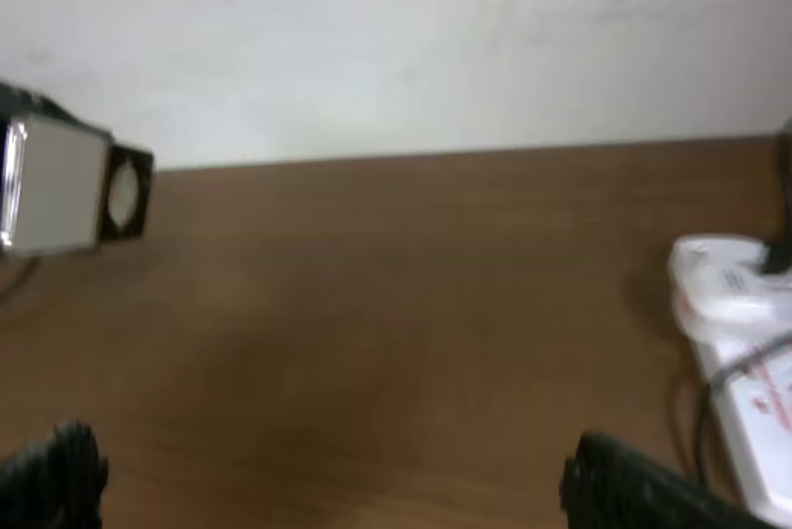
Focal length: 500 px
Please say distance from gripper finger tip until the white adapter at column 737, row 307. -> 31.2 centimeters
